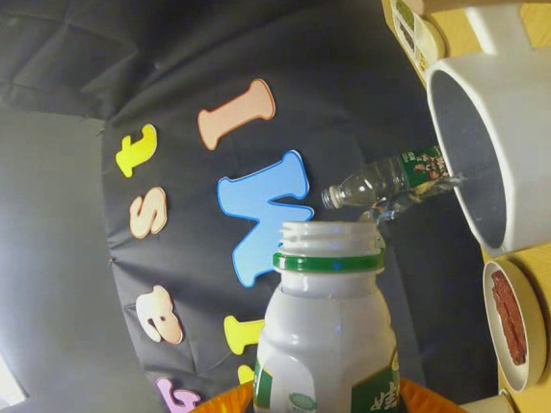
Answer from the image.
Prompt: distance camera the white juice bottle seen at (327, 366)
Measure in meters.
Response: approx. 0.082 meters

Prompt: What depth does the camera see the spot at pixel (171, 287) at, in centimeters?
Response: approx. 104.0 centimeters

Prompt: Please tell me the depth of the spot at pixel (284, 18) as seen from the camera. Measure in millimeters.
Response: approx. 834 millimeters

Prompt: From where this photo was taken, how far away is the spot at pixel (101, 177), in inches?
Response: approx. 55.7 inches

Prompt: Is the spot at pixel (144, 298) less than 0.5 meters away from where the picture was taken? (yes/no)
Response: no

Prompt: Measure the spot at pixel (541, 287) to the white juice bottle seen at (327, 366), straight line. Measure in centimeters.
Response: approx. 21.4 centimeters

